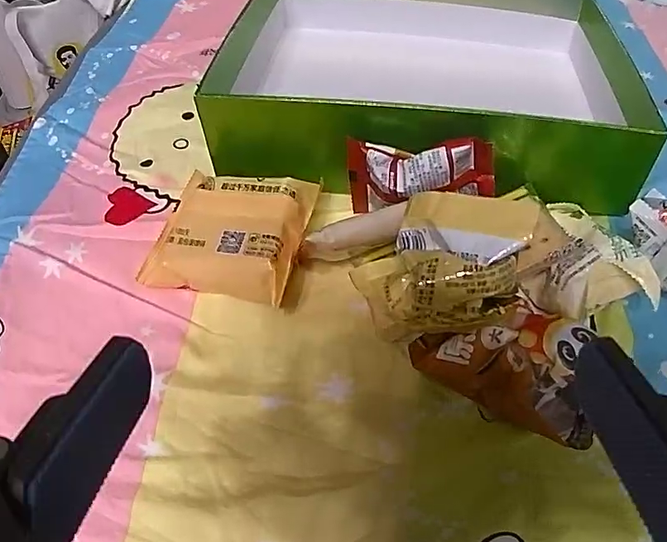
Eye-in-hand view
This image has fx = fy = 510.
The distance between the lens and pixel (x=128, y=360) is 0.102 m.
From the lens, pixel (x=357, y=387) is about 0.245 m away.
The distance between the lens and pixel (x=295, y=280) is 0.282 m.
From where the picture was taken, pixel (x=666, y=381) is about 0.227 m away.
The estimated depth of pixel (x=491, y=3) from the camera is 0.373 m.
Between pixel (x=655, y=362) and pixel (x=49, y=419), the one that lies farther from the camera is pixel (x=655, y=362).
